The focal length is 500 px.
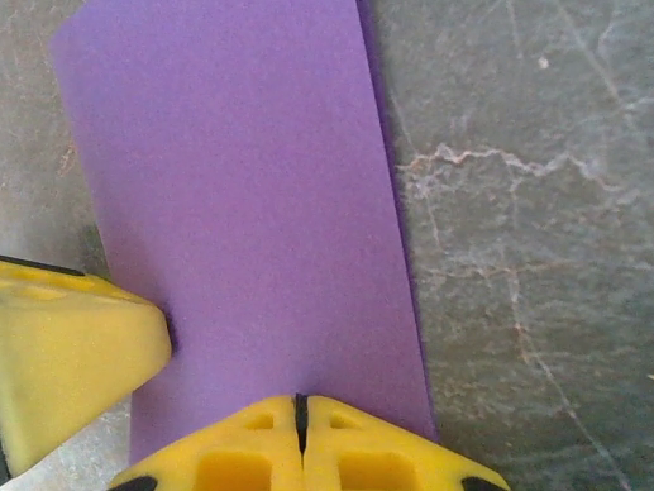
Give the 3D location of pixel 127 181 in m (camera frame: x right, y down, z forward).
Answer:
(-0.050, -0.016, 0.121)

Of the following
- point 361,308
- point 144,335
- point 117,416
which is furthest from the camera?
point 117,416

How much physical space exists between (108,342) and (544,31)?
100mm

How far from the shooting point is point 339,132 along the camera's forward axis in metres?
0.08

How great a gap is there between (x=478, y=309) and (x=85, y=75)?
113 millimetres

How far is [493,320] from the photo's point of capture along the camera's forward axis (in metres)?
0.07

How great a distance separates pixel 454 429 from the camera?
0.246 feet

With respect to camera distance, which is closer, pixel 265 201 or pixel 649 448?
pixel 649 448

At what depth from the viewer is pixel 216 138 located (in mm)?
96

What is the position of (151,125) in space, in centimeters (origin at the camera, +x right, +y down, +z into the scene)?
(-4.0, -2.7, 10.9)

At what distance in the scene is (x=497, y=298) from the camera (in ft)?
0.22

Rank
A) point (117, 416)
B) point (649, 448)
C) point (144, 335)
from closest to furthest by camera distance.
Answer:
point (649, 448), point (144, 335), point (117, 416)

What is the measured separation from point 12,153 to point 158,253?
0.09m

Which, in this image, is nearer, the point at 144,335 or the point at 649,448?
the point at 649,448

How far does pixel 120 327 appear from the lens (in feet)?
0.36

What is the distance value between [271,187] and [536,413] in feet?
0.18

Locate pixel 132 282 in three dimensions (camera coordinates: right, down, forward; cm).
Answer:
(-5.2, 1.0, 12.9)

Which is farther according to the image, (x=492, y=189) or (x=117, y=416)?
(x=117, y=416)

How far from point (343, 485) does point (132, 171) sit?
8.6 centimetres

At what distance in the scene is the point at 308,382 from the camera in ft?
0.30

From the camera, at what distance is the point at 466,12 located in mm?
62

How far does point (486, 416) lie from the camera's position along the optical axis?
71 millimetres

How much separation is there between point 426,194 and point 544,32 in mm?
24
